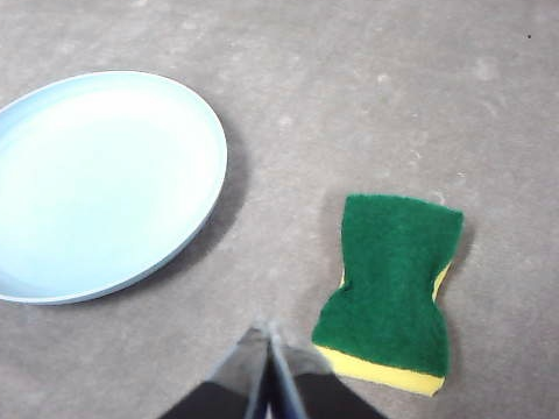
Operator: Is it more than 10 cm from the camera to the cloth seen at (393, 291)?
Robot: yep
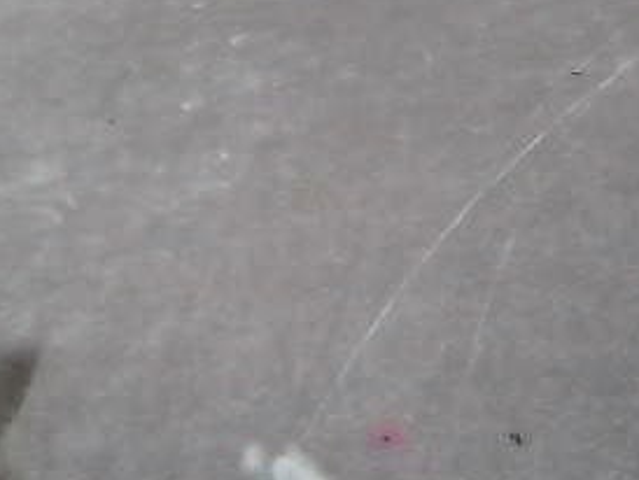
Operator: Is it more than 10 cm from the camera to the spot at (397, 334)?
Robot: yep
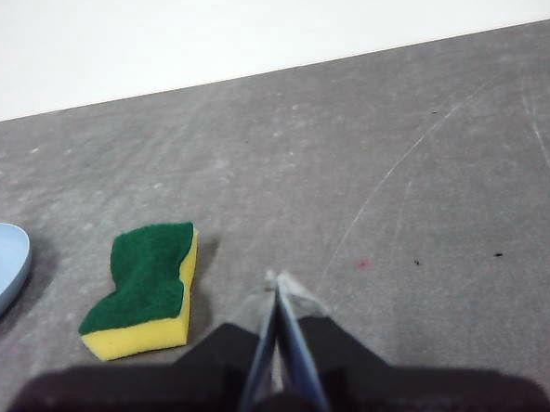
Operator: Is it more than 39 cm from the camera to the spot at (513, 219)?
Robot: nope
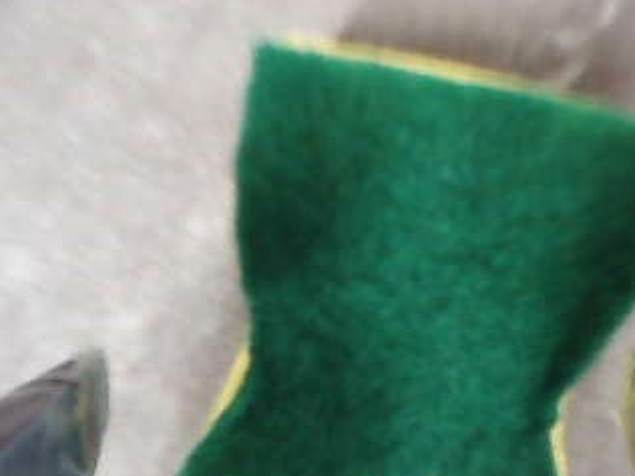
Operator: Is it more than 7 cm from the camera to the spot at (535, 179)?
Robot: yep
